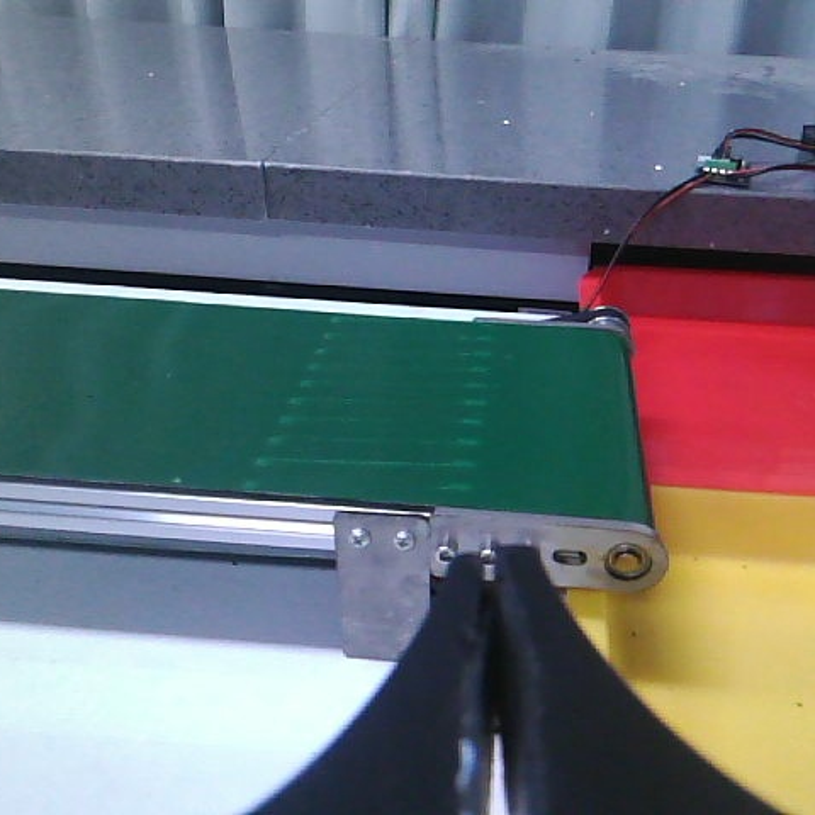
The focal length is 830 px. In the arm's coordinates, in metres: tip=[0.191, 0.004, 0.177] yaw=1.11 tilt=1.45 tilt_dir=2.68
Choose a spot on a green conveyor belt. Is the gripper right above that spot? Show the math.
Green conveyor belt: at (508, 416)
Where the gripper would land: below the image
Error right in the image ~ 0.006 m
Error up in the image ~ 0.212 m
Image right, in the arm's axes = (cos(yaw), sin(yaw)) = (cos(1.11), sin(1.11)) = (0.445, 0.896)
Image up, in the arm's axes = (-sin(yaw), cos(yaw)) = (-0.896, 0.445)
Move = error right * image right + error up * image up = 0.006 * (0.445, 0.896) + 0.212 * (-0.896, 0.445) = (-0.187, 0.100) m
Goal = tip + move = (0.191, 0.004) + (-0.187, 0.100) = (0.004, 0.104) m
Distance to move = sqrt((-0.187)**2 + 0.100**2) = 0.212 m
Lined up (within 0.02 m)? 0.212 >= 0.02, so no
